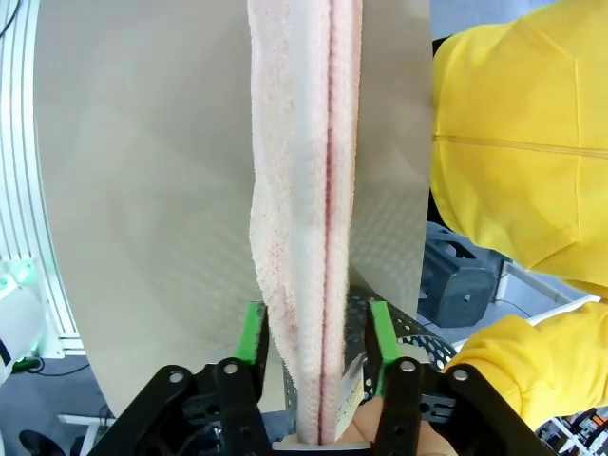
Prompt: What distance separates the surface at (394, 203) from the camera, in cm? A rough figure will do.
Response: ~52cm

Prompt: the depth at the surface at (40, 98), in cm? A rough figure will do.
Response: ~36cm

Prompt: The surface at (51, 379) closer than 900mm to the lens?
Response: no

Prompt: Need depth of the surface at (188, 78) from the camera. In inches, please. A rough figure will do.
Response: ~16in

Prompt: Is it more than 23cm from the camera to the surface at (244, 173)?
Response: yes

